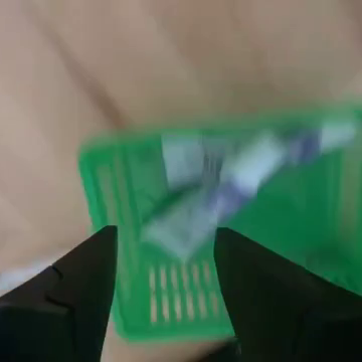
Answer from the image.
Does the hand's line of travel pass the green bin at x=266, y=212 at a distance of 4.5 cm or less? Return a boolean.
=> False
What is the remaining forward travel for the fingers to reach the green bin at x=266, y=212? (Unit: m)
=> 0.086 m
